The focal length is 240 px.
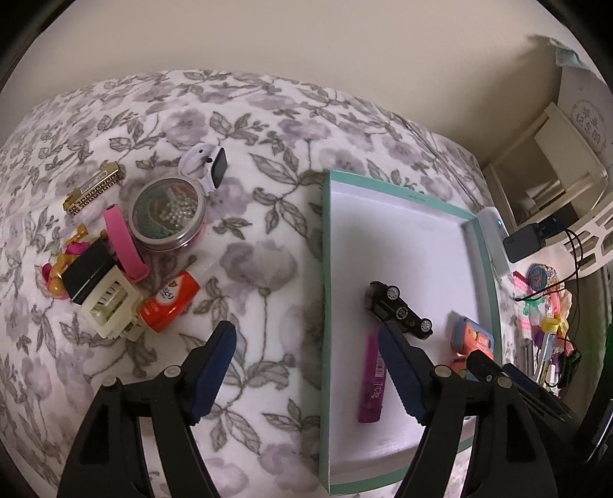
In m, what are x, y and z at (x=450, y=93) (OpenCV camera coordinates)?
(0.291, -0.341, 0.310)

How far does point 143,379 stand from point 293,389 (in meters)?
0.12

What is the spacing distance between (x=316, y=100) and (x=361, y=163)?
0.15 m

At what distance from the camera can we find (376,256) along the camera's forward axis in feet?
0.75

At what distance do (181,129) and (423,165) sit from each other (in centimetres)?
35.0

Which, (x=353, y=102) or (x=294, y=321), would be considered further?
(x=353, y=102)

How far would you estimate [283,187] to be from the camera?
234 mm

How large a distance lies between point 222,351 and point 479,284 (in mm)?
315

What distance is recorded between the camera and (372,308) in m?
0.19

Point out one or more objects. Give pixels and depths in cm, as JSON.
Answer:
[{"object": "floral bedcover", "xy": [268, 238], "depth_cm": 21.0}, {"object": "purple stick", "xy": [372, 383], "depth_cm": 17.2}]

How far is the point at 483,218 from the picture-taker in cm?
29.9

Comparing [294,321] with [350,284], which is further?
[350,284]

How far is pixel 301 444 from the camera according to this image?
0.498 ft

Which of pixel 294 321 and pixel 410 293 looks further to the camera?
pixel 410 293

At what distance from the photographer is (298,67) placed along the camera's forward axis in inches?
12.29

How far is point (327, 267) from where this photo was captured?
0.19m

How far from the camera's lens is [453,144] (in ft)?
1.28

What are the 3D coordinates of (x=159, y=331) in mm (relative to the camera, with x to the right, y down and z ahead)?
(-110, 52, 148)
